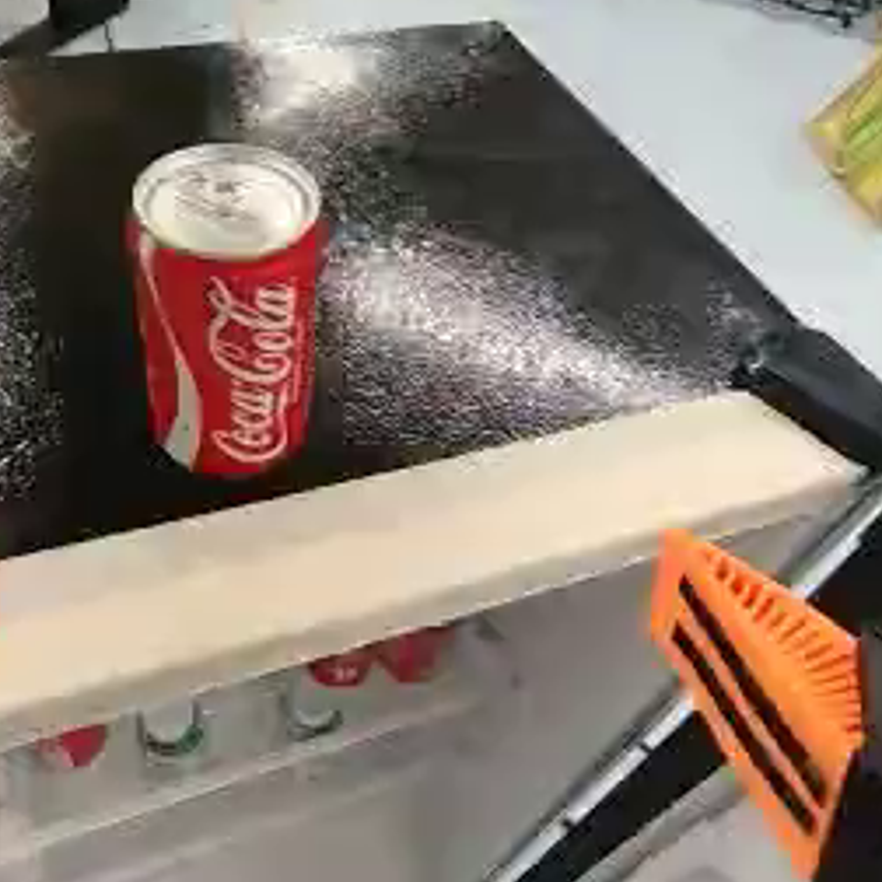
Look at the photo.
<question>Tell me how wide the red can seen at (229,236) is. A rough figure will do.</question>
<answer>0.05 m</answer>
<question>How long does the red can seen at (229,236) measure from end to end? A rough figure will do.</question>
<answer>0.11 m</answer>
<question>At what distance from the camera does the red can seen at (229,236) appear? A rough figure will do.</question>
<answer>0.24 m</answer>
